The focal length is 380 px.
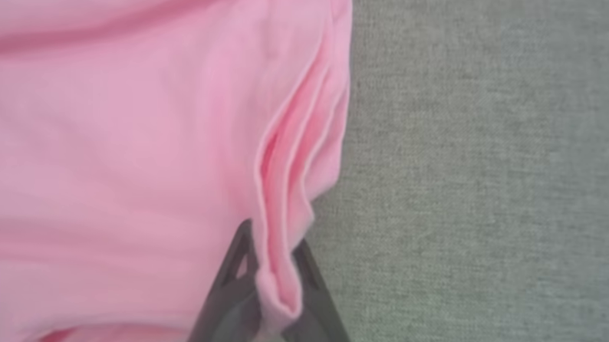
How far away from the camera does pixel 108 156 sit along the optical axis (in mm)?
123

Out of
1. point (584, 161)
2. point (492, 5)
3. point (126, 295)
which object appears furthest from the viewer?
point (492, 5)

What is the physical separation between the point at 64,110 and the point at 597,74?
0.620 feet

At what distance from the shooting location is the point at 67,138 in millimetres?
126

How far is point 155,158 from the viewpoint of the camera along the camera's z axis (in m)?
0.12

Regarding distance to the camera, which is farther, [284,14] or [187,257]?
[284,14]

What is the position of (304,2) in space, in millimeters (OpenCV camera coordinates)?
(0, -60, 141)

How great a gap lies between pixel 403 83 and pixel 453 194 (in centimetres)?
4.3

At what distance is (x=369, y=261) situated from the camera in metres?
0.12

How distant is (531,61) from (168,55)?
131mm

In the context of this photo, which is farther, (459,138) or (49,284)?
(459,138)

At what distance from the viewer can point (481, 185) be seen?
13.2 cm

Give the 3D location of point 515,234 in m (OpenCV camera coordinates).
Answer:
(0.066, 0.020, 0.127)

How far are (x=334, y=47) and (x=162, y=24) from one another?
66 millimetres

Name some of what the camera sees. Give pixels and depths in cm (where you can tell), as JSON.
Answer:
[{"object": "cloth", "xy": [18, 150], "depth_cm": 12.5}, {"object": "folded leg hem", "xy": [278, 289]}]

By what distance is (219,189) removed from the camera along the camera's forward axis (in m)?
0.12

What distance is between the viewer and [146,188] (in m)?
0.12

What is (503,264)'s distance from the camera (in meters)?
0.12
